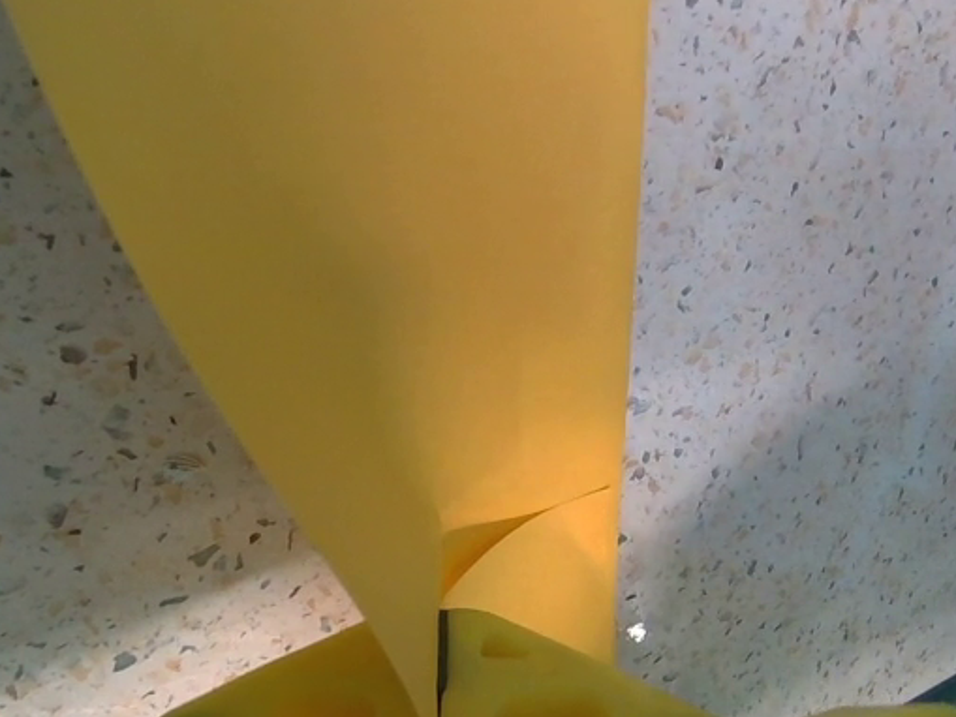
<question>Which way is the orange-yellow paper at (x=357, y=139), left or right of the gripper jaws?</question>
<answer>left</answer>
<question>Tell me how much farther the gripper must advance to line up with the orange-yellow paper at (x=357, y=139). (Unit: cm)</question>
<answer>approximately 2.8 cm</answer>
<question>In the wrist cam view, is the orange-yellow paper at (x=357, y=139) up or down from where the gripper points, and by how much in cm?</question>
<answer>up 5.8 cm</answer>
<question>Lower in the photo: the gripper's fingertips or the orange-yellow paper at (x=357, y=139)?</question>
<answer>the gripper's fingertips</answer>
